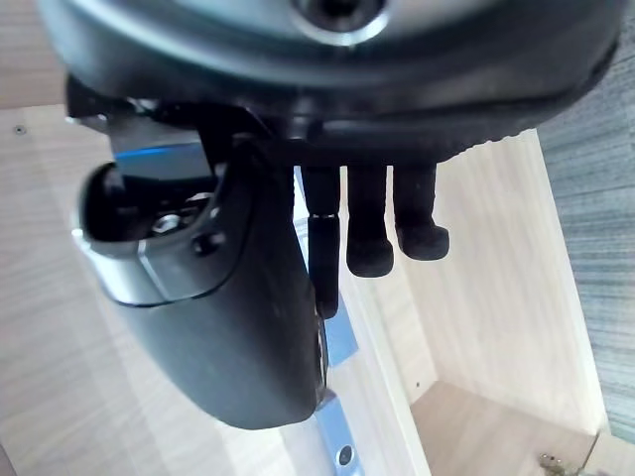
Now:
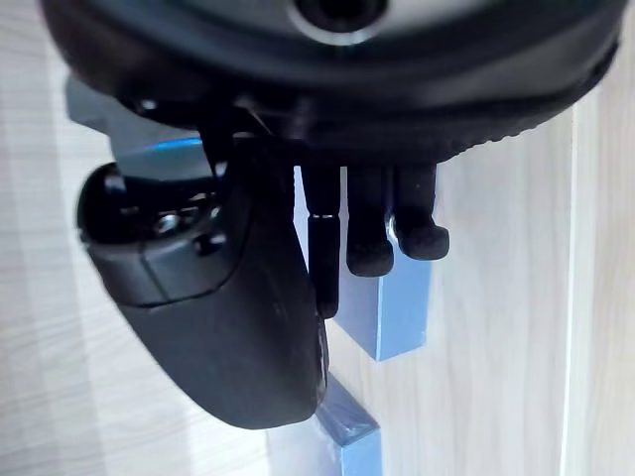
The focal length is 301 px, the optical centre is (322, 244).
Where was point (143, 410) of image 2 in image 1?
[190, 442]
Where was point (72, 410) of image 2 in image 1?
[144, 455]
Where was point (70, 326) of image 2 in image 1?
[129, 400]
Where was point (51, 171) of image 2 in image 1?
[91, 303]
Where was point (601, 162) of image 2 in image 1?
hidden
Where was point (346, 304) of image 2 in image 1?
hidden
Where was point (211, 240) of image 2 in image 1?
on the gripper
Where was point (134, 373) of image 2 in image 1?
[178, 418]
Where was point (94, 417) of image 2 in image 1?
[160, 456]
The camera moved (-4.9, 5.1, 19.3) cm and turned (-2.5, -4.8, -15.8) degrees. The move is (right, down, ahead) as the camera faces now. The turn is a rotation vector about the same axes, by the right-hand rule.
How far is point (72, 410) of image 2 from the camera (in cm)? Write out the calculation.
Match in image 1: (144, 455)
Lens distortion: small
Corrected for the turn = (144, 455) rotated by (2.5, 4.8, 15.8) degrees = (136, 378)
Parallax in x = 136 − 72 = 64 px
Pixels from centre = 136 − 322 = -186 px
Depth = (focal length × move right − pixels from centre × move ahead) / parallax = (301 × (-4.9) − (-186) × 19.3) / 64 = (-1474.9 − (-3589.8)) / 64 = 2114.9 / 64 = 33.0 cm
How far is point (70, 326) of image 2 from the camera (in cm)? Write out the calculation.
Match in image 1: (129, 400)
Lens distortion: small
Corrected for the turn = (129, 400) rotated by (2.5, 4.8, 15.8) degrees = (135, 326)
Parallax in x = 135 − 70 = 65 px
Pixels from centre = 135 − 322 = -187 px
Depth = (focal length × move right − pixels from centre × move ahead) / parallax = (301 × (-4.9) − (-187) × 19.3) / 65 = (-1474.9 − (-3609.1)) / 65 = 2134.2 / 65 = 32.8 cm
